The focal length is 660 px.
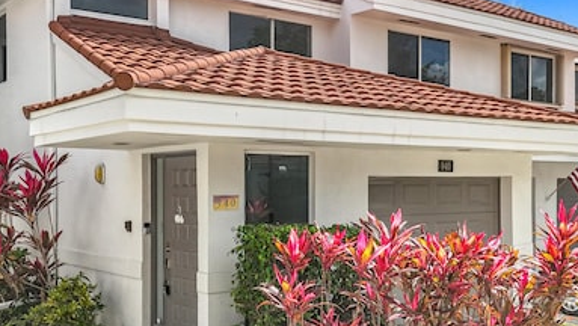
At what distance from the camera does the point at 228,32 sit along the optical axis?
461 inches

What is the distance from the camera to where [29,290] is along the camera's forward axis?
10783mm

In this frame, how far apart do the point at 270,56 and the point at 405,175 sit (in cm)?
262

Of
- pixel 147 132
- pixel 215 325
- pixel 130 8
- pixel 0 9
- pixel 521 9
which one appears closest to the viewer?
pixel 147 132

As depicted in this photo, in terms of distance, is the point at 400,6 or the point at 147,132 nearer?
the point at 147,132

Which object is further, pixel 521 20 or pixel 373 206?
pixel 521 20

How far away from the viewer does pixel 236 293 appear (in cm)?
727

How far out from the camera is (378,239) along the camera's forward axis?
5.85 metres

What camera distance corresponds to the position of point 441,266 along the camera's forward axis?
529cm

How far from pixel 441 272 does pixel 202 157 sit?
3.33 meters

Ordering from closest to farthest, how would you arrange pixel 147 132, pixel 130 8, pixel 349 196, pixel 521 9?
pixel 147 132 < pixel 349 196 < pixel 130 8 < pixel 521 9

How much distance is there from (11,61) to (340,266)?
8.00m

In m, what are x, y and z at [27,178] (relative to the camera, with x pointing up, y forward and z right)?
(-0.25, 10.23, -3.96)

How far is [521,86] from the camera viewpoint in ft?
49.1

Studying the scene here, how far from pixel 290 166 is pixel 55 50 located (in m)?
4.37

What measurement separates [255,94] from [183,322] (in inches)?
135

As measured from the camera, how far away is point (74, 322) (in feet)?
29.8

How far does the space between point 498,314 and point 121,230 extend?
561cm

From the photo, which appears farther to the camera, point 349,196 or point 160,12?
point 160,12

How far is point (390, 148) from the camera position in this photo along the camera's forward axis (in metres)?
8.81

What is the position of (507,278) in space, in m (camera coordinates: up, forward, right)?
(-1.03, 5.75, 1.96)

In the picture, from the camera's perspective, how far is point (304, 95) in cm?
722

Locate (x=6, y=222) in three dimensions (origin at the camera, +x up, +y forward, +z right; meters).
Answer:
(-1.14, 12.73, -5.33)
